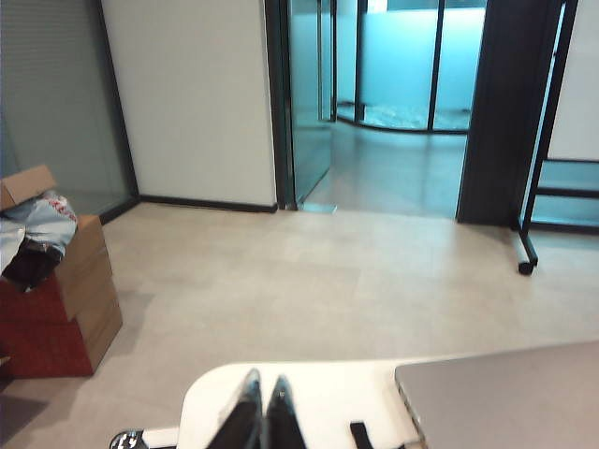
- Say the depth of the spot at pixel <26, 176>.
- 119.4cm
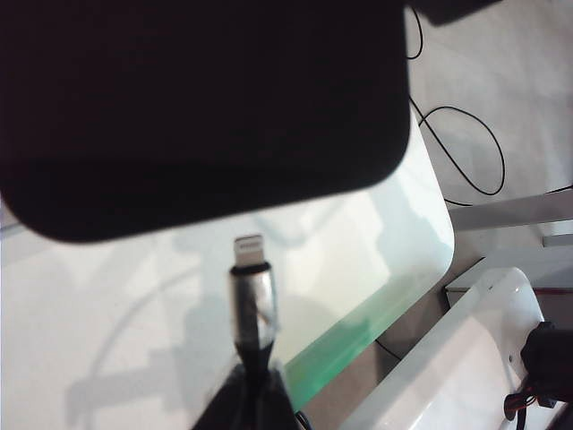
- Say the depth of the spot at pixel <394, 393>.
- 26.6cm
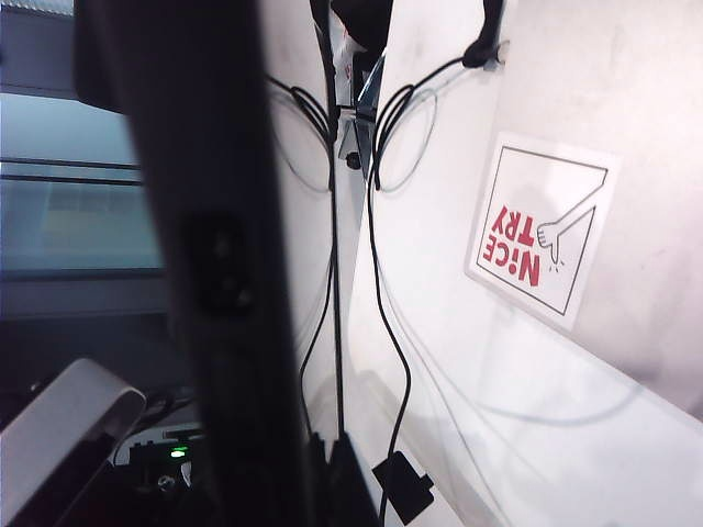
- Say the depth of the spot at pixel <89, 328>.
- 312.5cm
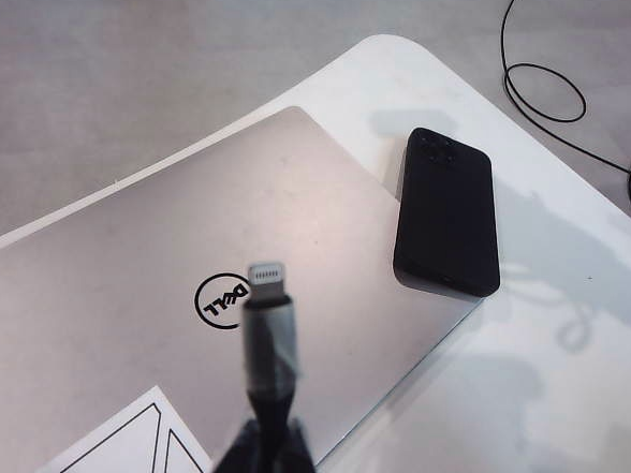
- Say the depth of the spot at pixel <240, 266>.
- 33.6cm
